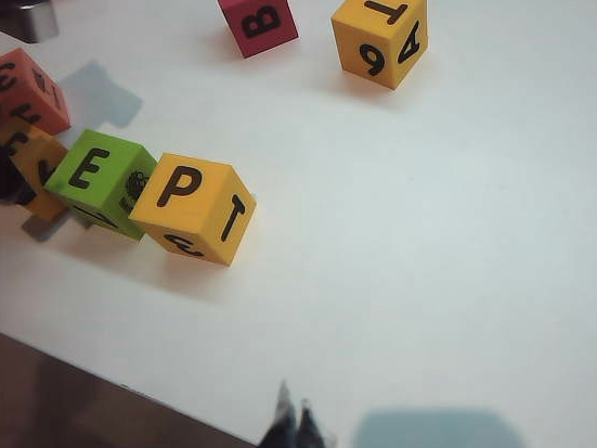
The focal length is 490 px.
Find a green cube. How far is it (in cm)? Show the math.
Location: (99, 171)
Endpoints: (90, 221), (123, 140)
Apparent span = √((123 - 90)² + (221 - 140)²) = 87 px
Physical span ≈ 6.2 cm
Distance = focal length · physical span / apparent span = 490 · 6.2 / 87 = 34.9 cm
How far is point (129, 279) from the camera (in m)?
0.342
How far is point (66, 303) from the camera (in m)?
0.342
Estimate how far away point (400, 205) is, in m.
0.333
